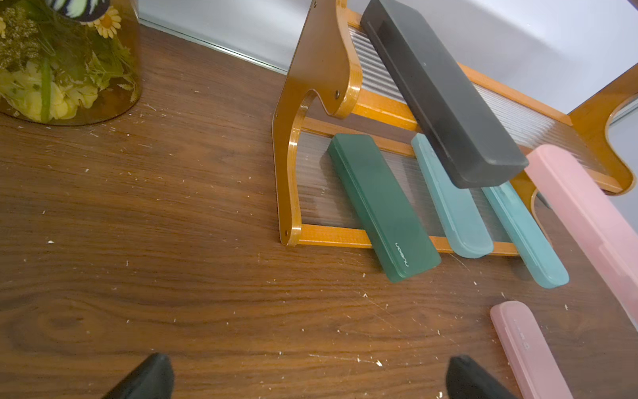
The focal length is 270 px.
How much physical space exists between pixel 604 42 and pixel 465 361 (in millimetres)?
752

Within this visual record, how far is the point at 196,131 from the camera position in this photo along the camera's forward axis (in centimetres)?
33.0

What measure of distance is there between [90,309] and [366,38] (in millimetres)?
326

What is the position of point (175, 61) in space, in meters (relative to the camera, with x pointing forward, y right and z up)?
(0.375, -0.199, 0.178)

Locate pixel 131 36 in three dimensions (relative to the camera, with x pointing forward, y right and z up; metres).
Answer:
(0.265, -0.183, 0.149)

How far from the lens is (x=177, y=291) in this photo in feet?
0.77

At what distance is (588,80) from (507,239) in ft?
1.42

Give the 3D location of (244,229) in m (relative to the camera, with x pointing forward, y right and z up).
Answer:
(0.290, -0.082, -0.031)

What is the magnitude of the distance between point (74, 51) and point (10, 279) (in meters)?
0.18

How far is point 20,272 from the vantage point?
197 millimetres

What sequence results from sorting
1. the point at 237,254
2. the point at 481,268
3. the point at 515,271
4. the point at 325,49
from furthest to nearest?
the point at 515,271 > the point at 481,268 > the point at 237,254 > the point at 325,49

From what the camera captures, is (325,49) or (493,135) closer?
(493,135)

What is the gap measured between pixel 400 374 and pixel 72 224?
1.117ft

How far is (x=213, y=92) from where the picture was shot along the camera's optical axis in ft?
1.23

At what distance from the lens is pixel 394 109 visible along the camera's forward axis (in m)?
0.22

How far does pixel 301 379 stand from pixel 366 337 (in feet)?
0.27

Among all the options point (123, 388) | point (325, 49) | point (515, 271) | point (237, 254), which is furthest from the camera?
point (515, 271)

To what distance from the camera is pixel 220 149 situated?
331mm

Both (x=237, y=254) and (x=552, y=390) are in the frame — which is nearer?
(x=237, y=254)

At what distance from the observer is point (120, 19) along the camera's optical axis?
23.9cm

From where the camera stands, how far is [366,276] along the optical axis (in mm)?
324

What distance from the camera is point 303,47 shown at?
11.05 inches

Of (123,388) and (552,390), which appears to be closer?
(123,388)
